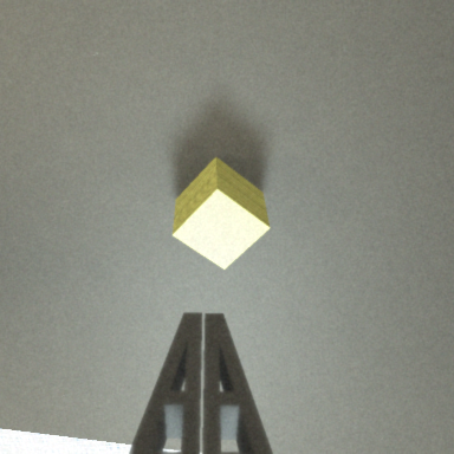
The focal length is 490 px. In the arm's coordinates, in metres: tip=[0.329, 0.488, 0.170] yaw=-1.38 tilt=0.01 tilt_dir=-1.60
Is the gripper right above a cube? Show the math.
Cube: pixel (220, 214)
Spot straight below the gripper: (203, 156)
Gap right in the picture ≈ 0.006 m
Gap up in the picture ≈ -0.010 m
Picture right, in the arm's axes = (cos(yaw), sin(yaw)) = (cos(-1.38), sin(-1.38)) = (0.190, -0.982)
Picture up, in the arm's axes = (-sin(yaw), cos(yaw)) = (0.982, 0.190)
Move = gap right × picture right + gap up × picture up = 0.006 × (0.190, -0.982) + (-0.010) × (0.982, 0.190) = (-0.009, -0.008) m
New position = tip + move = (0.329, 0.488) + (-0.009, -0.008) = (0.320, 0.480) m
Distance to move = √((-0.009)² + (-0.008)²) = 0.012 m
Lined up (within 0.02 m)? 0.012 < 0.02, so yes
